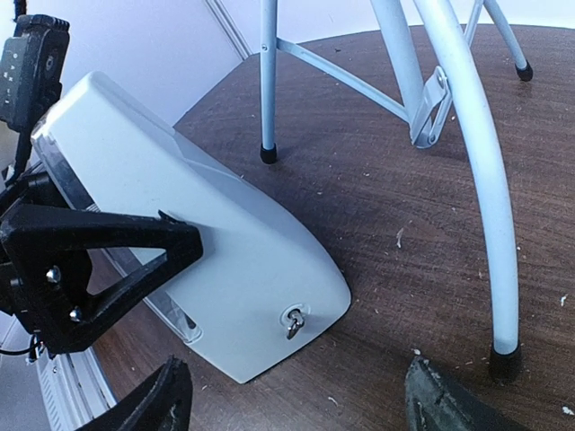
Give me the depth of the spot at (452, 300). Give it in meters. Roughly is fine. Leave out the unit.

0.17

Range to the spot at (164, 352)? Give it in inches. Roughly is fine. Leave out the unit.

10

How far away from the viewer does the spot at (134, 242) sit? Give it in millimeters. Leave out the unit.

108

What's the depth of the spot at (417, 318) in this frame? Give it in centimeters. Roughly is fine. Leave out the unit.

18

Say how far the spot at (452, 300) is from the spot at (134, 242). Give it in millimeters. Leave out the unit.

183

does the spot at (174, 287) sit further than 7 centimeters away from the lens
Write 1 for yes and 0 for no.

1

